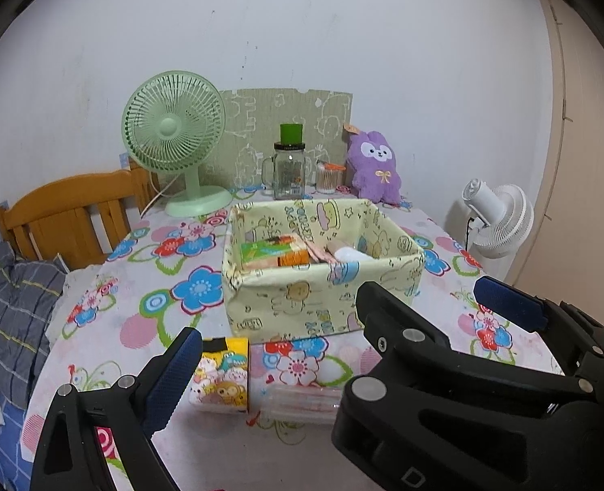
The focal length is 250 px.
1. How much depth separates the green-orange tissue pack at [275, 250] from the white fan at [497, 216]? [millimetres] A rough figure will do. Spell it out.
Three hundred seventy-five millimetres
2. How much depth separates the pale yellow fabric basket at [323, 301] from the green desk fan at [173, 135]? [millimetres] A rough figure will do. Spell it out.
One hundred sixty-six millimetres
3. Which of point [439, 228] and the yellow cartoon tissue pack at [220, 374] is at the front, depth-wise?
The yellow cartoon tissue pack at [220, 374]
